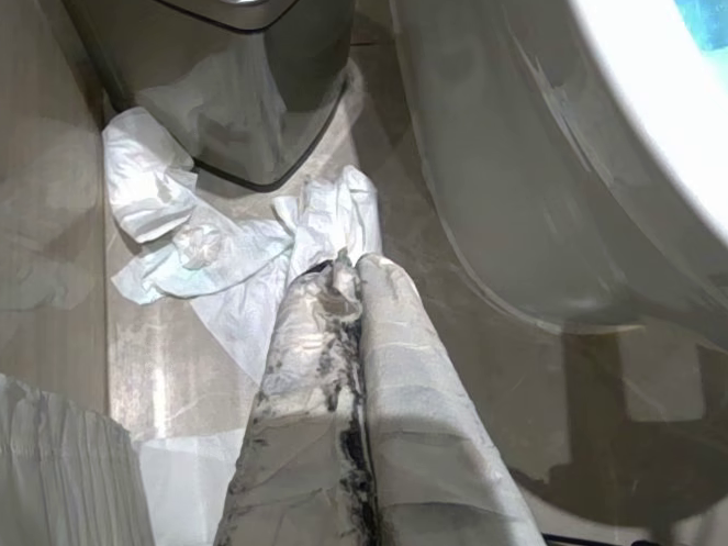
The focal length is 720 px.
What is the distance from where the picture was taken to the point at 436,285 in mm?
724

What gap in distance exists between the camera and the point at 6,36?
49.7 centimetres

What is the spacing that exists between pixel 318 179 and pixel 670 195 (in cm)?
47.5

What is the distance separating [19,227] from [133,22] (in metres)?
0.177

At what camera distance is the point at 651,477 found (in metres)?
0.684

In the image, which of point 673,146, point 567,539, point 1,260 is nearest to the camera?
point 673,146

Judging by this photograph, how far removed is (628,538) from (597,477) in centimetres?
5.9

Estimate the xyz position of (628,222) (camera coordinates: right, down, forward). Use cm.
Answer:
(12.5, -2.3, 35.9)

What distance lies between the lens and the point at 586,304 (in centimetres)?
59.7

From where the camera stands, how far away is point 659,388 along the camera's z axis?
0.711m

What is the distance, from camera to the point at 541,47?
35.5 cm

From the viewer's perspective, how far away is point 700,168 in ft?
1.012

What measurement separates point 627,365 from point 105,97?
60.3 cm

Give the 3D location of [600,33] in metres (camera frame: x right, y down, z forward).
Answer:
(0.100, -0.103, 0.328)

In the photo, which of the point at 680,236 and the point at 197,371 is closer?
the point at 680,236

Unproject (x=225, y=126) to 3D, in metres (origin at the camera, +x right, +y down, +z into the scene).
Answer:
(-0.123, -0.129, 0.632)

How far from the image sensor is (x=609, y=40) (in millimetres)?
327

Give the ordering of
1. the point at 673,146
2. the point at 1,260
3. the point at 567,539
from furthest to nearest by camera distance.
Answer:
the point at 567,539 > the point at 1,260 > the point at 673,146

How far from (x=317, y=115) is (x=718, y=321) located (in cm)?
46.1

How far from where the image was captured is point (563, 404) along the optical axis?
698mm

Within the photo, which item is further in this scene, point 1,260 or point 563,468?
point 563,468

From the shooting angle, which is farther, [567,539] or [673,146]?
[567,539]

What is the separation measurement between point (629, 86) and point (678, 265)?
80 millimetres
